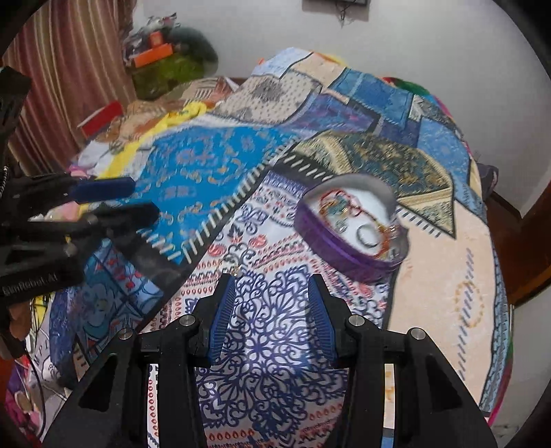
How far off is the surface at 225,145 from the surface at 404,216?
a) 15.2 centimetres
b) 9.4 centimetres
c) 5.8 centimetres
d) 24.6 centimetres
-> d
Farther one, the surface at 404,216 or the surface at 217,93?
a) the surface at 404,216
b) the surface at 217,93
-> b
The surface at 125,277 — depth?
a) 9.8 centimetres
b) 17.0 centimetres
-> b
What depth would a depth sensor at the camera report for the surface at 211,122?
a) 46.2 centimetres
b) 95.5 centimetres
-> a
Does the surface at 283,220 appear deeper in the image than the surface at 225,145?
a) No
b) Yes
-> a
